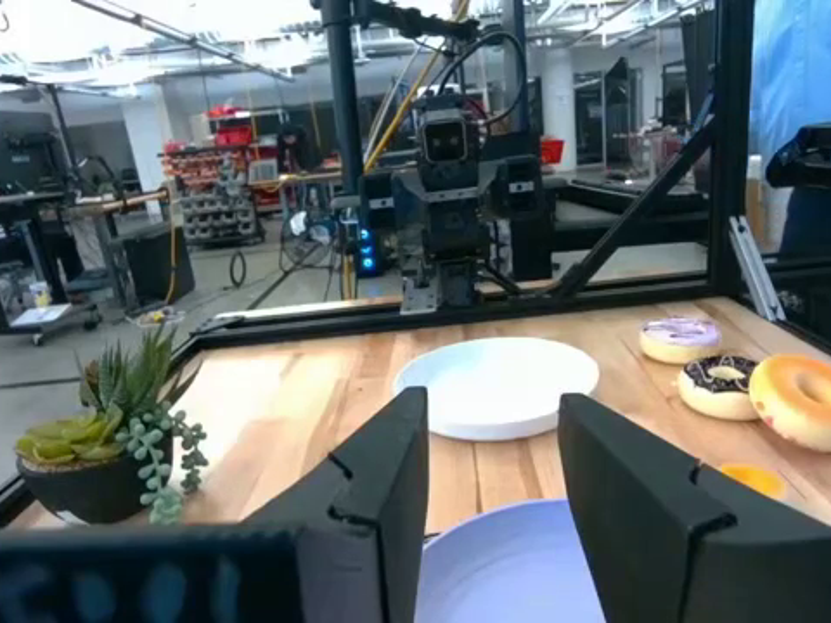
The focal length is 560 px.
the larger donuts seen at [809, 398] sideways correction: Right: 248 millimetres
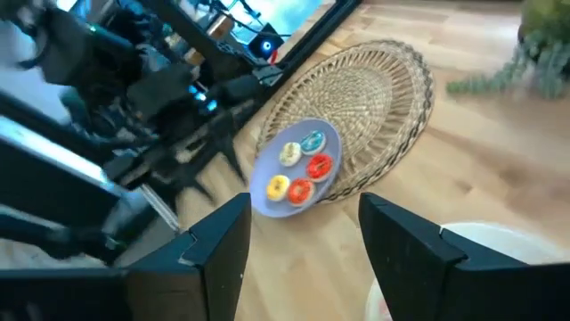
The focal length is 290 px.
the lilac plate seen at [267, 201] sideways correction: Left: 41 millimetres
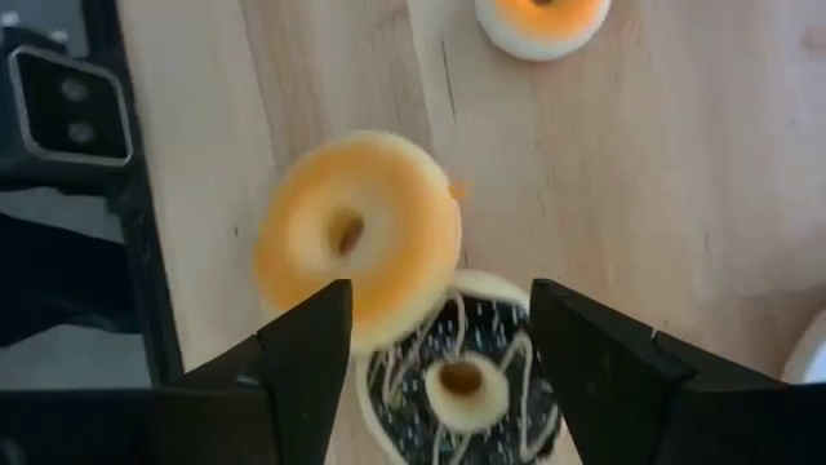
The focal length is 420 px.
the chocolate-brown donut seen at [452, 375] sideways correction: Right: 5 millimetres
